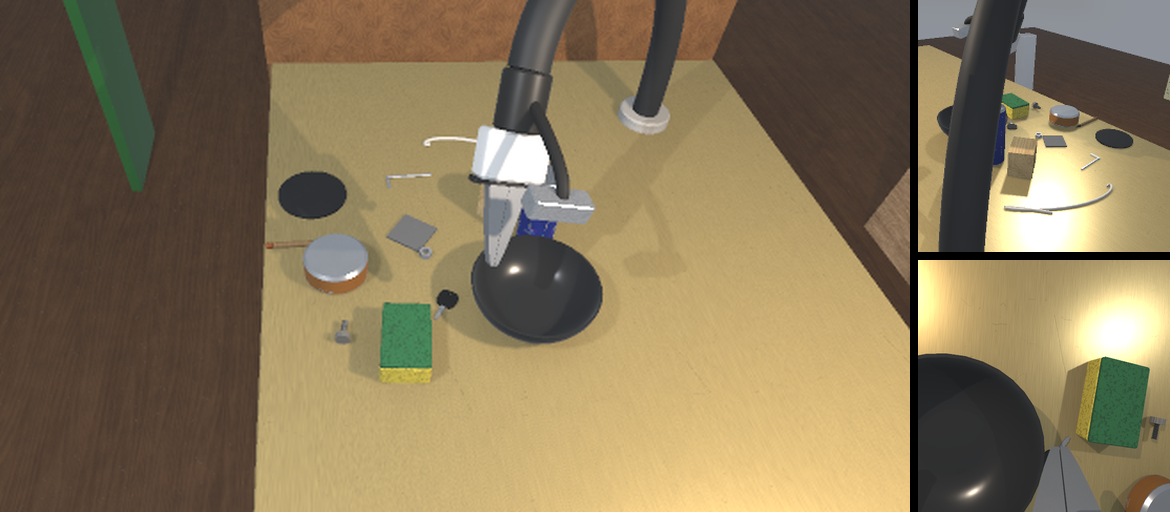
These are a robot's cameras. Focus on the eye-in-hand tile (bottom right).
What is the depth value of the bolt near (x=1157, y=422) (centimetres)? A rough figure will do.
About 27 cm
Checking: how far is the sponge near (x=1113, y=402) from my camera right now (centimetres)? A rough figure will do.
About 23 cm
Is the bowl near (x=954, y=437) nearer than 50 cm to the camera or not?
Yes
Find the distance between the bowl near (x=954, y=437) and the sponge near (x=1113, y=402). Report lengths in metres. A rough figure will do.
About 0.17 m
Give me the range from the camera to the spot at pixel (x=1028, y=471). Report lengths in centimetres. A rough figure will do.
About 20 cm
